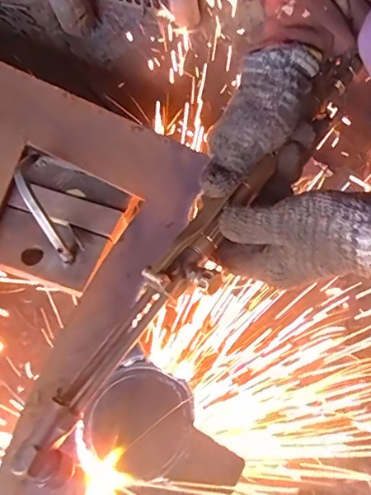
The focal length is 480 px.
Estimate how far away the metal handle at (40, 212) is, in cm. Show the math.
Endpoints: (23, 157), (69, 264)
Actual size ≈ 11.3 cm
Size in pixels = √((69 - 23)² + (264 - 157)²) = 116 px
Distance = focal length · actual size / size in pixels = 480 · 11.3 / 116 = 46.8 cm
